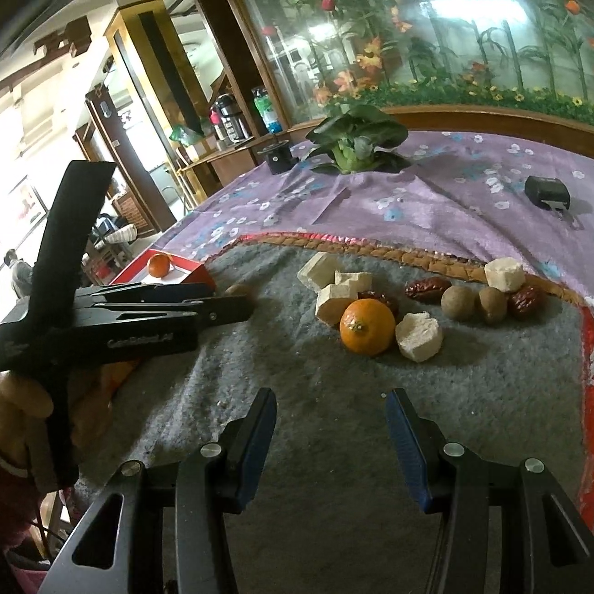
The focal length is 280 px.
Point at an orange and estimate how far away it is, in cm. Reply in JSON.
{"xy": [366, 322], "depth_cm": 15.9}
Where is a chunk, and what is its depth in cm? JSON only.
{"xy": [419, 337], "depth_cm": 15.2}
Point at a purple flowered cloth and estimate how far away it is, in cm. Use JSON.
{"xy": [480, 201], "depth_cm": 26.4}
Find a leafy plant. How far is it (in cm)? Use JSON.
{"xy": [348, 137], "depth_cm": 34.6}
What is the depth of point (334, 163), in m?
0.423
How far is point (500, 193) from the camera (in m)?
0.264
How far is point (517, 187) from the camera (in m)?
0.267
